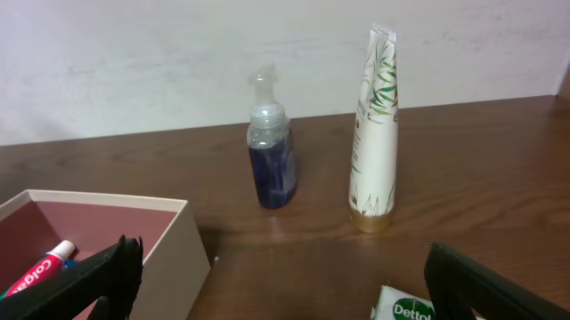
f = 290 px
[INFO] fingertip plane to the bottle @ (270, 137): 235 mm
[INFO] the small green-and-white Dettol packet ahead of fingertips along the approach axis: 80 mm
[INFO] Vertical direction from the gripper axis to the small green-and-white Dettol packet in wrist view: down
[INFO] the bottle @ (270, 137) sideways distance from gripper: left 15 mm
